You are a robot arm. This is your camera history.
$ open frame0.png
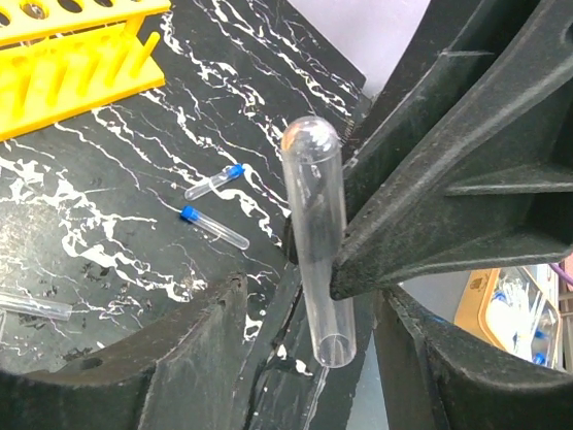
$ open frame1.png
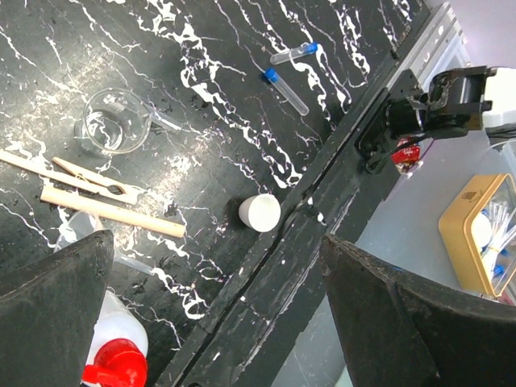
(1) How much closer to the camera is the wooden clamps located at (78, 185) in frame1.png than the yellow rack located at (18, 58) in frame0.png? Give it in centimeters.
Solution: 6.8
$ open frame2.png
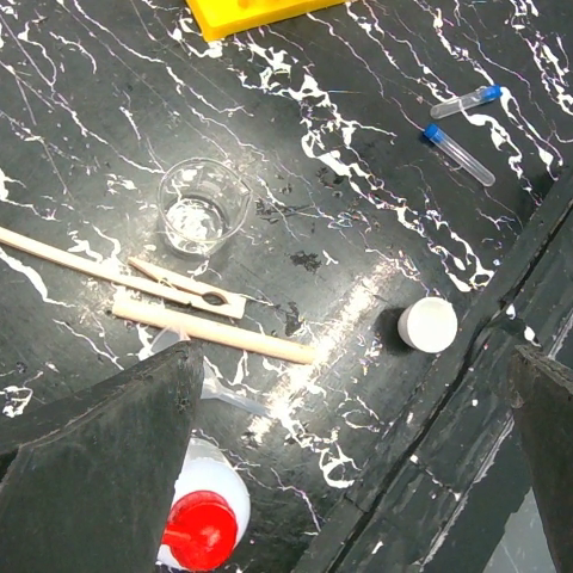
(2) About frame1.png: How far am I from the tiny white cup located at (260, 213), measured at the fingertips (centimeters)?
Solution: 26.9
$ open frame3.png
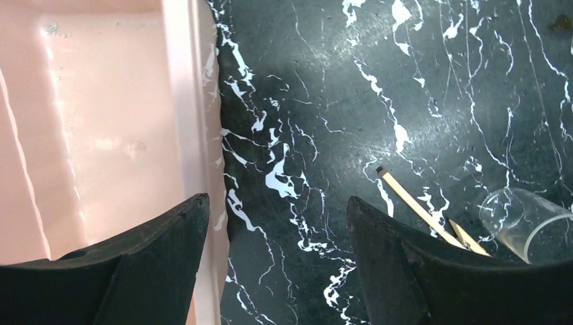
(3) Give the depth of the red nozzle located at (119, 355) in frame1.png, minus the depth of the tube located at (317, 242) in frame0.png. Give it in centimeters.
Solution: 13.6
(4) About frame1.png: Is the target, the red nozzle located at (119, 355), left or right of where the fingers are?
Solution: left
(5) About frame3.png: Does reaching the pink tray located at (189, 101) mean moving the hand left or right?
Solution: left
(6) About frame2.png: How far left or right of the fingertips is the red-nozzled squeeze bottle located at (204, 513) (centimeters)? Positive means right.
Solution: -7.3
